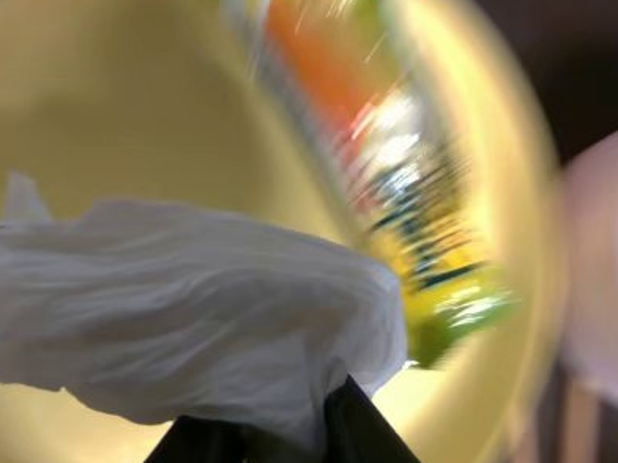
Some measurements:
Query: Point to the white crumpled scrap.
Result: (128, 307)
